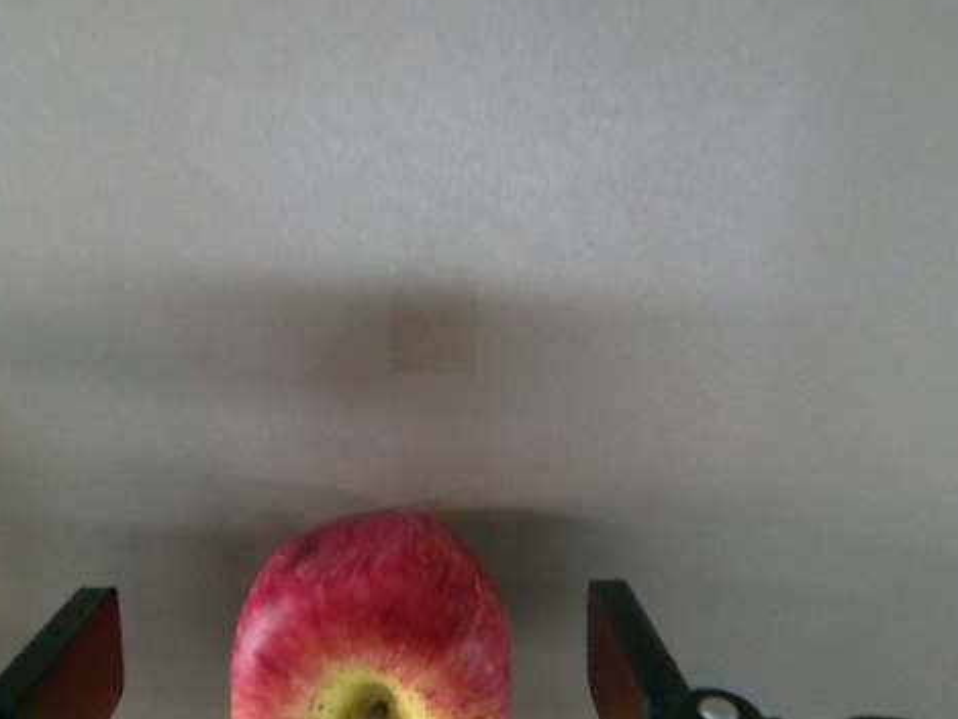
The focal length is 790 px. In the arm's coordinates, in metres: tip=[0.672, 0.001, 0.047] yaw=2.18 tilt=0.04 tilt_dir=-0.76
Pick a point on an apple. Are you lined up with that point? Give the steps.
Apple: pixel (372, 640)
Spot straight below the gripper: (365, 570)
Offset right in the picture ≈ 0.002 m
Offset up in the picture ≈ -0.013 m
Picture right, in the arm's axes = (cos(yaw), sin(yaw)) = (cos(2.18), sin(2.18)) = (-0.572, 0.820)
Picture up, in the arm's axes = (-sin(yaw), cos(yaw)) = (-0.820, -0.572)
Move = offset right * picture right + offset up * picture up = 0.002 * (-0.572, 0.820) + (-0.013) * (-0.820, -0.572) = (0.010, 0.009) m
Target = tip + move = (0.672, 0.001) + (0.010, 0.009) = (0.682, 0.010) m
Distance to move = sqrt(0.010^2 + 0.009^2) = 0.013 m
Lined up (within 0.02 m)? 0.013 < 0.02, so yes
